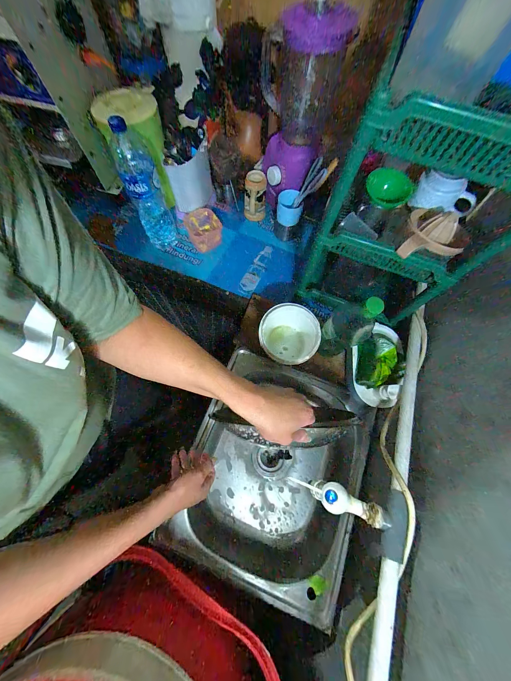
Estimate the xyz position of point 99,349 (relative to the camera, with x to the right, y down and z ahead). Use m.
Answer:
(-0.214, 0.012, 0.326)

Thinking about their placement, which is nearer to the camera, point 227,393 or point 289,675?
point 227,393

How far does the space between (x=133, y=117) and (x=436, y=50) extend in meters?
0.629

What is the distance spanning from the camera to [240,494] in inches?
26.51

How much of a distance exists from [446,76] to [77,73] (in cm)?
77.8

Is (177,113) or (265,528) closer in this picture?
(265,528)

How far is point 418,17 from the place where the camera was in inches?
11.22

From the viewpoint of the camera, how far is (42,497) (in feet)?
0.999

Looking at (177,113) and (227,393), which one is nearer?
(227,393)

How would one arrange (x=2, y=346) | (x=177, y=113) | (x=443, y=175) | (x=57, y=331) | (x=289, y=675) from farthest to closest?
(x=177, y=113), (x=289, y=675), (x=443, y=175), (x=57, y=331), (x=2, y=346)

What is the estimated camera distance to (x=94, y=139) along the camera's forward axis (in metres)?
0.651

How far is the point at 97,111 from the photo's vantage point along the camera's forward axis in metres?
0.590

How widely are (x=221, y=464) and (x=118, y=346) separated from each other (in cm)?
52.1

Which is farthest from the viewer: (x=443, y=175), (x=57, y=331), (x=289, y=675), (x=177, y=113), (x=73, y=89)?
(x=177, y=113)

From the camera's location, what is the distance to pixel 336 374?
0.625m

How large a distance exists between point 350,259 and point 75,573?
65.9cm

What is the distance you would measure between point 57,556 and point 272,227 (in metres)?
0.883

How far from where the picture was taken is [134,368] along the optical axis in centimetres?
34.6

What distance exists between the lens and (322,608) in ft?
1.552

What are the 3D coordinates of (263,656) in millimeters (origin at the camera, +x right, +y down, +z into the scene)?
(13, 519, 390)

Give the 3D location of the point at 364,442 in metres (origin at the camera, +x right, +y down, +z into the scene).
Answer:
(0.281, 0.263, 0.610)

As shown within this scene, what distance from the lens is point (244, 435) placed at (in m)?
0.430

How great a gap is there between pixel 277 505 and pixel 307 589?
189mm
